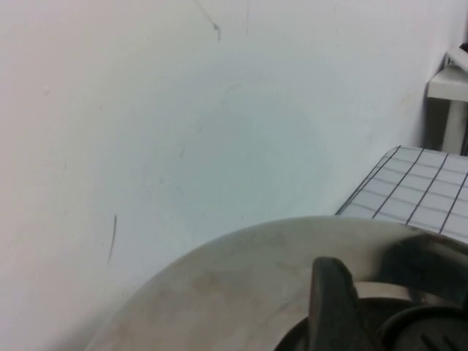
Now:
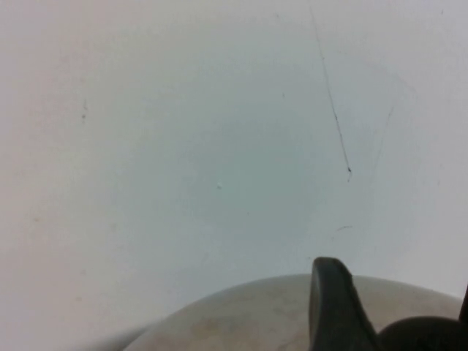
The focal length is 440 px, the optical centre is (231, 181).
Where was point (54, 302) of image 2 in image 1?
out of view
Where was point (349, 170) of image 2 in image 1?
[216, 22]
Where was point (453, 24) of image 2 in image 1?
out of view
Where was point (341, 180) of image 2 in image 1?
[209, 37]
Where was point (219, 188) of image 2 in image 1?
[46, 89]
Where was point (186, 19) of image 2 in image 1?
out of view
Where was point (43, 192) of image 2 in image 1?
out of view
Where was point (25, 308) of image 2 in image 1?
out of view
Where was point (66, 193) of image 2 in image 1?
out of view
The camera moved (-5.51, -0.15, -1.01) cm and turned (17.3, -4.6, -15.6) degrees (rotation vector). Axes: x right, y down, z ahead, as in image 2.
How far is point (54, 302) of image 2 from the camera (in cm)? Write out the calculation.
In image 1: out of view, so can't triangulate
Depth ≈ 16.8 cm
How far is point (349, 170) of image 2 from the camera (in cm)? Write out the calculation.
In image 1: (216, 22)
Lens distortion: small
With the camera's turn undone = (216, 22) rotated by (-17.3, 4.6, 15.6) degrees = (275, 166)
Disparity in x = 275 - 349 = -74 px
Pixels from centre = 275 - 231 = 44 px
Depth = (focal length · move right - pixels from centre · move ahead) / disparity = (440 · (-5.51) - 44 · (-1.01)) / (-74) = (-2424.4 - (-44.44)) / (-74) = -2379.96 / (-74) = 32.2 cm
